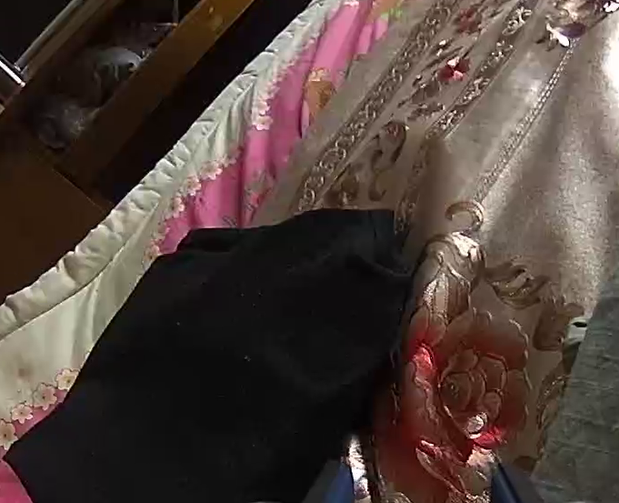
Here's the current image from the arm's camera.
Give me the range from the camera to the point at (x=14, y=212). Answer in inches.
Estimated at 38.6in.
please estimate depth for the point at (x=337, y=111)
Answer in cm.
53.2cm or so.
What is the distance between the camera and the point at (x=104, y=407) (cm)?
39.6cm from the camera.
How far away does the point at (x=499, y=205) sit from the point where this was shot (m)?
Around 0.336m.
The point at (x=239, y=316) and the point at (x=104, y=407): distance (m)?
Somewhere around 0.112m.
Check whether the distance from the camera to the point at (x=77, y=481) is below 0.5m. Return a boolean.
True
